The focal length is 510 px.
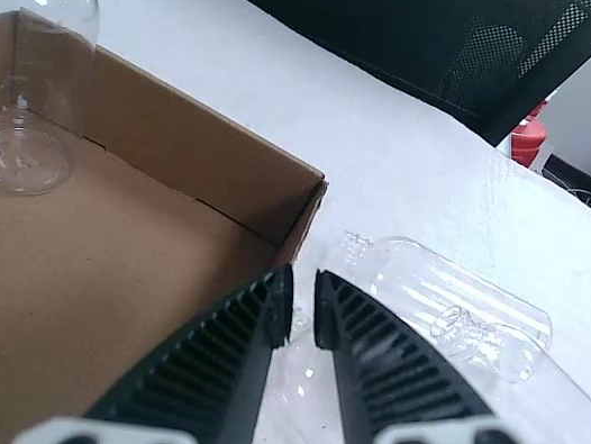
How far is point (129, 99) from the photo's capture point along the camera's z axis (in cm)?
23.7

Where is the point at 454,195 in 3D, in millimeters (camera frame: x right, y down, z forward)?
(118, -20, 368)

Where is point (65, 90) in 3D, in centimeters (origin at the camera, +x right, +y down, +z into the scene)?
(-9.6, -5.5, 22.0)

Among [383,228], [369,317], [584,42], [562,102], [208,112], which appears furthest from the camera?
[562,102]

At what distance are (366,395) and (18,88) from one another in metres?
0.199

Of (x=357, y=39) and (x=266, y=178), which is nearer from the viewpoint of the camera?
(x=266, y=178)

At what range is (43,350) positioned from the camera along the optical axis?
0.195 m

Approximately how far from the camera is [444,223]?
343 millimetres

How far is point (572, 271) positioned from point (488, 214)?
7.5 centimetres

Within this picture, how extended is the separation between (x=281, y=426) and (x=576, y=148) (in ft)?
7.840

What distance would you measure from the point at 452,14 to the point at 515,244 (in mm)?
282

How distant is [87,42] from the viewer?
0.647ft

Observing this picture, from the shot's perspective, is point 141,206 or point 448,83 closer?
point 141,206

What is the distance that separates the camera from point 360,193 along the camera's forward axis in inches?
12.95

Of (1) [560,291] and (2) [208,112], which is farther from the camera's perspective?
(1) [560,291]

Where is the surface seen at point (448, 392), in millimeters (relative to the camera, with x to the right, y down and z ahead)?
(27, 30, 89)

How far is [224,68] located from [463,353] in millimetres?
241

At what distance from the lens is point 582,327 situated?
1.081 feet

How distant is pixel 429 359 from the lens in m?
0.098

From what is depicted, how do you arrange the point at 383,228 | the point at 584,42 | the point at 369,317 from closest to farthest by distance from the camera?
the point at 369,317 → the point at 383,228 → the point at 584,42

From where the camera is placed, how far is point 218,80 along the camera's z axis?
0.340m

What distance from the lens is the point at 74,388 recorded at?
19.2 cm

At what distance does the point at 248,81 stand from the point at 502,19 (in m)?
0.305
